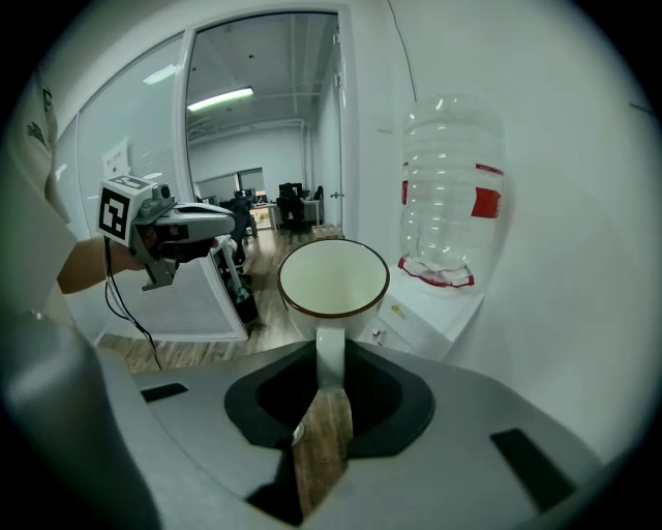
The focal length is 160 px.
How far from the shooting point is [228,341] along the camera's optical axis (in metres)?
1.137

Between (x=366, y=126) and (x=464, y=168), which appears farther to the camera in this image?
(x=366, y=126)

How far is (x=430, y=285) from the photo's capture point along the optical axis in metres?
0.393

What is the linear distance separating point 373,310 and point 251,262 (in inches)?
107.33

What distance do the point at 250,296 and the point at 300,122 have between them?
4.282 metres

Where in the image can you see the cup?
(334, 276)

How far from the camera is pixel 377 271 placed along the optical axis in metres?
0.115

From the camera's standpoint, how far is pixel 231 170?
3.399 meters

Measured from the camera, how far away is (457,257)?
0.323 meters

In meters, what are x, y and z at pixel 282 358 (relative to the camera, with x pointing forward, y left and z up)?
(0.074, 0.026, -0.050)

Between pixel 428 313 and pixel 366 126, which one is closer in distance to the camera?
pixel 428 313

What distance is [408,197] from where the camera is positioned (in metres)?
0.329

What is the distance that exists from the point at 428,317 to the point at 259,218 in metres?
4.564

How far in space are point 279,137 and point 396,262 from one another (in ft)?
14.205

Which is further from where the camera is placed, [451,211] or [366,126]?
[366,126]

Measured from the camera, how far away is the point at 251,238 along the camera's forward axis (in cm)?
360.7

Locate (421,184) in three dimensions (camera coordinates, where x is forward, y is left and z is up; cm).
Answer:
(29.5, -19.6, 17.4)

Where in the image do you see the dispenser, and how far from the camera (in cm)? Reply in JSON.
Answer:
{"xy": [440, 310], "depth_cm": 33.0}

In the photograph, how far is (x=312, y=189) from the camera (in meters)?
3.996
